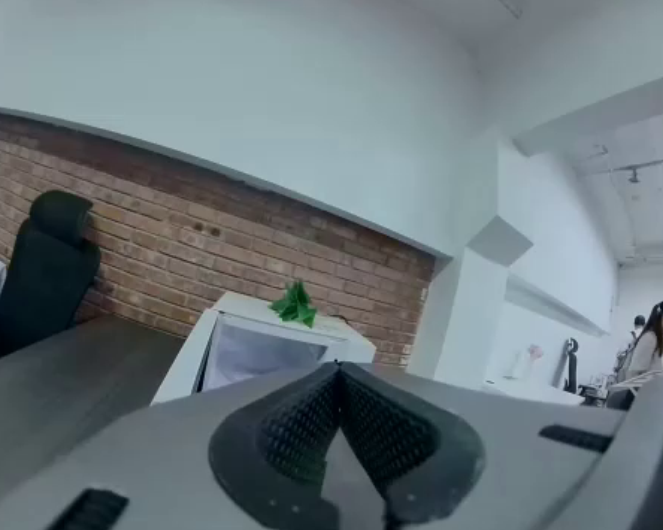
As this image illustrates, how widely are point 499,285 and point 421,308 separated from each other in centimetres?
46.6

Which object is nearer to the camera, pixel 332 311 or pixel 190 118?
pixel 190 118

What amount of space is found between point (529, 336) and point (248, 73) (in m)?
2.556

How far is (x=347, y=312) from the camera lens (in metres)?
0.990

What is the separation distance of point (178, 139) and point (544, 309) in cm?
269.3

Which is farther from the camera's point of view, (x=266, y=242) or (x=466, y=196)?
(x=466, y=196)

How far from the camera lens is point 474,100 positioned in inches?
44.78

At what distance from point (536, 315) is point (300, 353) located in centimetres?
201.8

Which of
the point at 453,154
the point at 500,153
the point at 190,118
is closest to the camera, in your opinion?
the point at 190,118

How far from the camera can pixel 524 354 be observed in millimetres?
1447

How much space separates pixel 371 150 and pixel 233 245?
68.8 centimetres

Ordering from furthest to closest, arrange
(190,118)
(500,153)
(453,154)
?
(453,154) → (500,153) → (190,118)

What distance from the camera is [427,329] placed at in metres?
1.055

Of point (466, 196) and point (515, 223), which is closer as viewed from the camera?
point (515, 223)

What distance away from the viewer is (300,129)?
0.783m

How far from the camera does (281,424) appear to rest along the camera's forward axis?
6.8cm

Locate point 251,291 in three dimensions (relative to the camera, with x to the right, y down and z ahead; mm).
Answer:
(-314, 107, 860)

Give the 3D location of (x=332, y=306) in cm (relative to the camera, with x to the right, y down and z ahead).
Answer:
(0.3, 18.2, 96.8)

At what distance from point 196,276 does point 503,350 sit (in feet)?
6.449

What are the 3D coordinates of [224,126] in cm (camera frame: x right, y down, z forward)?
(-39.1, -50.0, 69.3)

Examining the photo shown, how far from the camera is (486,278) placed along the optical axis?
102.4 cm

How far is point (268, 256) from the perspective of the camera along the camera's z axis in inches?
34.68

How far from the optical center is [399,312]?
107.8cm
